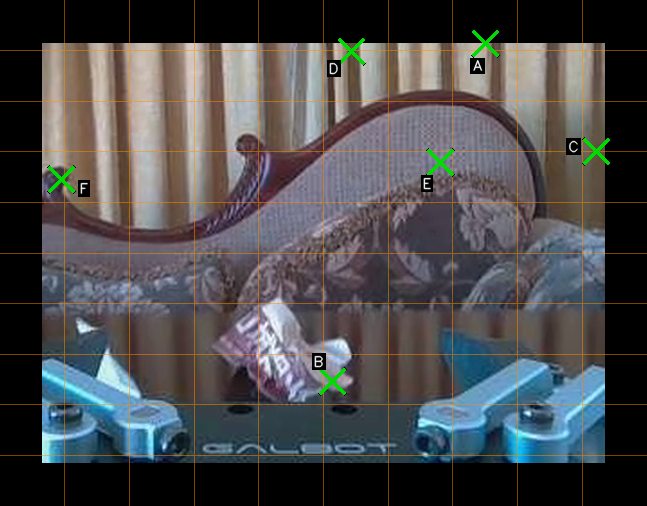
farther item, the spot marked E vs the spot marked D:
the spot marked D
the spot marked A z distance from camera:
2.5 meters
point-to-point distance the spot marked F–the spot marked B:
1.6 meters
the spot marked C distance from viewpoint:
2.6 meters
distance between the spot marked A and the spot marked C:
0.6 meters
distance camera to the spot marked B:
0.6 meters
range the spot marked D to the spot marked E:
0.8 meters
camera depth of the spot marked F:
2.0 meters
